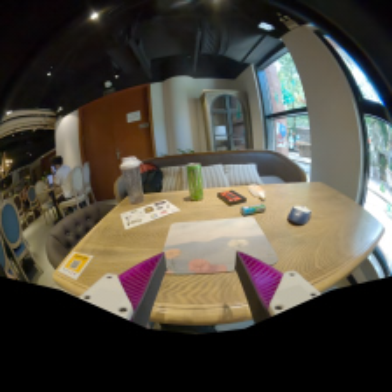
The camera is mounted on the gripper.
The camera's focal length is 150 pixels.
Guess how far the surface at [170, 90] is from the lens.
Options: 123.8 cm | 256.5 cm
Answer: 256.5 cm
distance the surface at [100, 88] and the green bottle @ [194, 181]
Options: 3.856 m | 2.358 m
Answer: 3.856 m
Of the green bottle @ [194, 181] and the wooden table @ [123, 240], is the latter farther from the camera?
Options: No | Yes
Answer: No
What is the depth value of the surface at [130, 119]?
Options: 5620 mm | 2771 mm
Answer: 2771 mm
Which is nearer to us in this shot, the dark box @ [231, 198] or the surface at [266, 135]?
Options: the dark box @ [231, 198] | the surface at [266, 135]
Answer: the dark box @ [231, 198]
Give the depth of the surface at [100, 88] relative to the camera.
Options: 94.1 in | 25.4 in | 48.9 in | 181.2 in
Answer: 94.1 in
